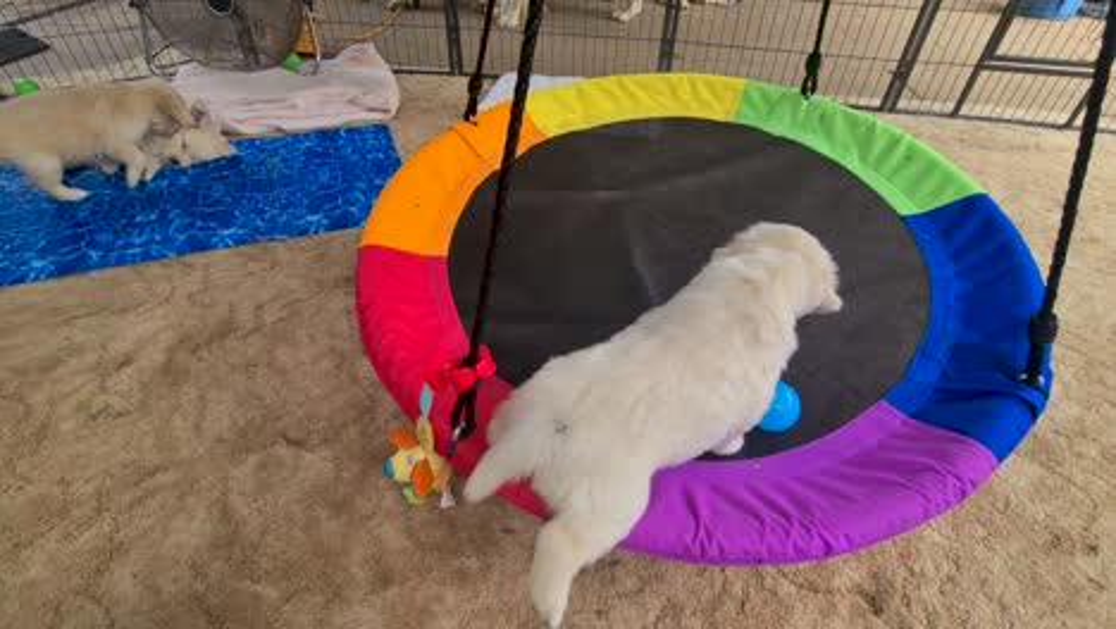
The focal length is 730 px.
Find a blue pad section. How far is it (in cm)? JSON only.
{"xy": [976, 327], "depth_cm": 105.1}
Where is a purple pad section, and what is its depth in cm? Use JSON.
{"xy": [814, 494], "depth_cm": 85.3}
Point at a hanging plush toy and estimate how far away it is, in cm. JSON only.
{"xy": [418, 461], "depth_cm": 93.6}
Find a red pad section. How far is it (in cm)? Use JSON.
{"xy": [420, 344], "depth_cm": 98.5}
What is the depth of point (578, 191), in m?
1.323
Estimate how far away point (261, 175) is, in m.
1.593
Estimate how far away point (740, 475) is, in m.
0.878
